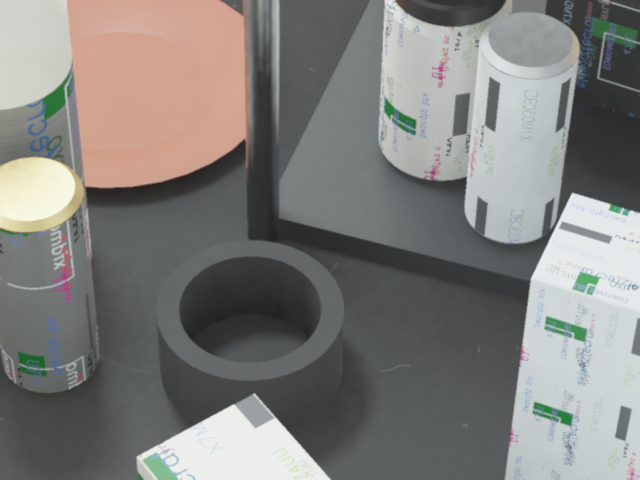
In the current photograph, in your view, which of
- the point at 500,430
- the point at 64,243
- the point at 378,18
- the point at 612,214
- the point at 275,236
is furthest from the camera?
the point at 378,18

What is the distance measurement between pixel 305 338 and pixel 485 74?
0.589 ft

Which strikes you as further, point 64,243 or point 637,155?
point 637,155

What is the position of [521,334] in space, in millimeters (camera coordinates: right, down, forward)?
(113, 53, 1131)

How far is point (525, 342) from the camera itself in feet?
3.135

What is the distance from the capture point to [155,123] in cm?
124.0

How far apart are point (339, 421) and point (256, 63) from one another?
0.645 ft

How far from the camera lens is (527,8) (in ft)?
4.268

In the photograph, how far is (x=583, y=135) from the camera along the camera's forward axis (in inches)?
48.01

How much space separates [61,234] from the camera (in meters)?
1.011

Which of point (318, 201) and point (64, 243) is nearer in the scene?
point (64, 243)

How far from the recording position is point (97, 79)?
1268 mm

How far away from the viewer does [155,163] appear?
1205 millimetres

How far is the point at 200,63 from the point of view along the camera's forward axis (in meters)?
1.279

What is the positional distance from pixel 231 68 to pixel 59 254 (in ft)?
0.929

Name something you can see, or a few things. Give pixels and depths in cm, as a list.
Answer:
- plate (156,87): 126.3 cm

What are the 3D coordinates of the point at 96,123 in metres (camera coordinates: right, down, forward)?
(-0.137, -0.071, 1.240)

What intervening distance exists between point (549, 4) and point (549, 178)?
13.3 centimetres
